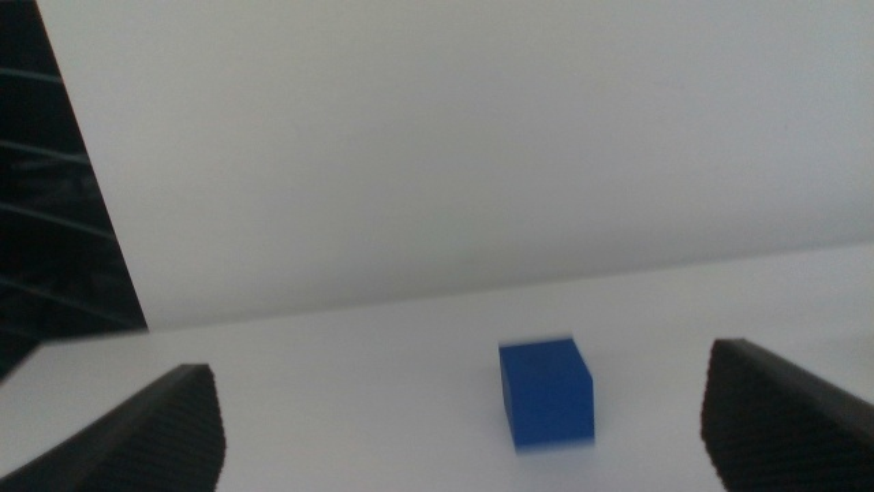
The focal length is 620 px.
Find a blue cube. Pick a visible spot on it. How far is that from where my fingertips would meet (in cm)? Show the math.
Where the fingertips would meet: at (463, 397), depth ~ 11.9 cm
Blue cube: at (544, 371), depth ~ 38.1 cm
Ahead = object depth - fingertip depth = 38.1 - 11.9 = 26.2 cm
Right of the fingertips ~ 5.8 cm
Down from the fingertips ~ 4.7 cm
Straight-line distance = sqrt(ahead**2 + right**2 + down**2) = sqrt(26.2**2 + 5.8**2 + 4.7**2) = 27.2 cm
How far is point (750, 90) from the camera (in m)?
0.587
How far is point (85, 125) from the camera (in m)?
0.561
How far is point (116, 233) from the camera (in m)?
0.602
